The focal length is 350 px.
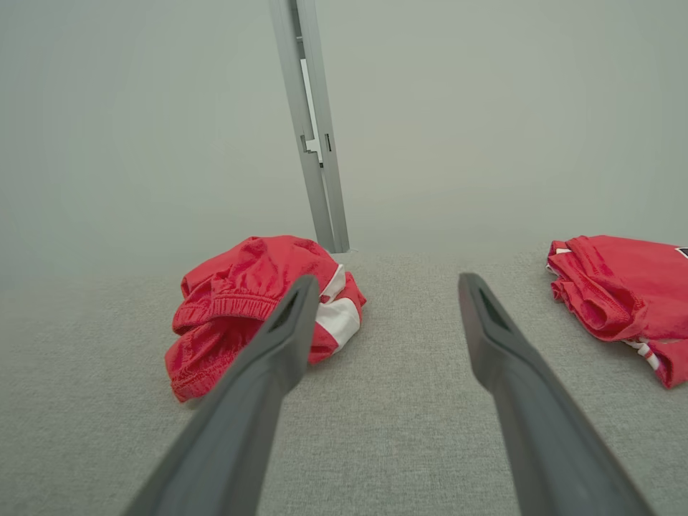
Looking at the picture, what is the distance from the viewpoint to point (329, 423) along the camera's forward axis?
25.0 cm

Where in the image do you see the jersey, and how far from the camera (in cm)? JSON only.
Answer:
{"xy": [677, 300], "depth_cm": 27.5}

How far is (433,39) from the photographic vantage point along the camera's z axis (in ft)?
2.039

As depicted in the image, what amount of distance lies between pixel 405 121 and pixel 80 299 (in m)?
0.606

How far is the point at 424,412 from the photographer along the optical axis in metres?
0.244

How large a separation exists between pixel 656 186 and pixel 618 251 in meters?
0.509

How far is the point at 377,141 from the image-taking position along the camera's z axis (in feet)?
2.354

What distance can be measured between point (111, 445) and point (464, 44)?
0.739 m

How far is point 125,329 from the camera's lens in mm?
399

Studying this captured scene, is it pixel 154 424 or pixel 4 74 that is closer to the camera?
pixel 154 424

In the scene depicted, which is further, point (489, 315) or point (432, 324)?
point (432, 324)

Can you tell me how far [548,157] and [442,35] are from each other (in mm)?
313

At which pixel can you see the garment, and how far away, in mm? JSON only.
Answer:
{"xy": [247, 300], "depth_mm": 260}

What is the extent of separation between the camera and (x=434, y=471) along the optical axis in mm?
210

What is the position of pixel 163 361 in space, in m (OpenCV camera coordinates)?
(-0.164, 0.094, 0.336)

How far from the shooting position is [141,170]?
837 mm

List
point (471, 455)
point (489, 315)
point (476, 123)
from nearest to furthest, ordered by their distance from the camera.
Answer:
point (489, 315), point (471, 455), point (476, 123)

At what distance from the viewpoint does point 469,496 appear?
19.6cm

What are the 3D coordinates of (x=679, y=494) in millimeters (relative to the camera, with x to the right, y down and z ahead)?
(186, 132, 173)
